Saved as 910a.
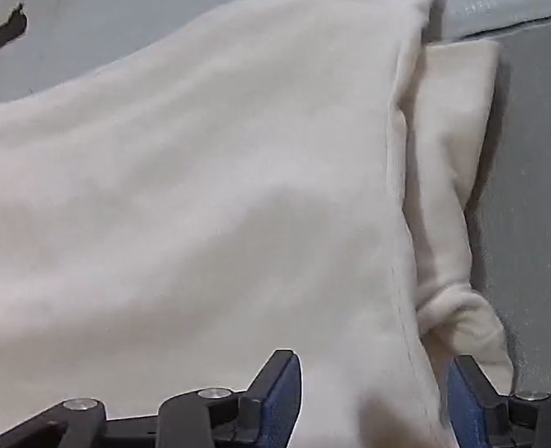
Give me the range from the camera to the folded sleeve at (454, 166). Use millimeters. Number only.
254
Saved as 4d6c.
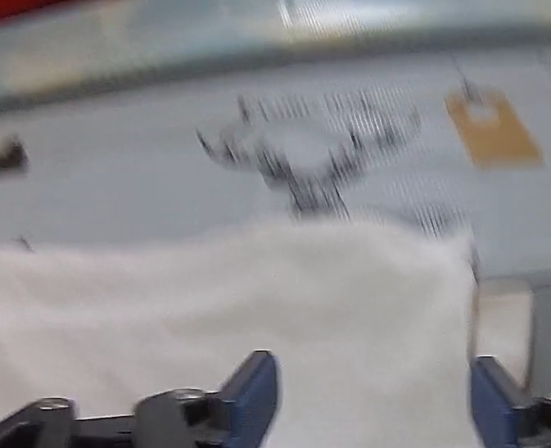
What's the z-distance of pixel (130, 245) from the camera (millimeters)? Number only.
420
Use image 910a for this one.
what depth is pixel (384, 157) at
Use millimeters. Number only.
251
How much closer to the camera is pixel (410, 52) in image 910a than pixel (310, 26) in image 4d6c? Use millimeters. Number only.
393
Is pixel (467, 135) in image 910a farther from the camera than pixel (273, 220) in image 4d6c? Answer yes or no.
no
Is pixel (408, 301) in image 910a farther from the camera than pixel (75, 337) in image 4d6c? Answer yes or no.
no
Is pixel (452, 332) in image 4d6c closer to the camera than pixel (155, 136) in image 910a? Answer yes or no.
yes
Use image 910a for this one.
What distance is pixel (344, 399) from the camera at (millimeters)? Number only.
223
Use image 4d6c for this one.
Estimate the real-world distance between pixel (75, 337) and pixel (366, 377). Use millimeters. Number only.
175
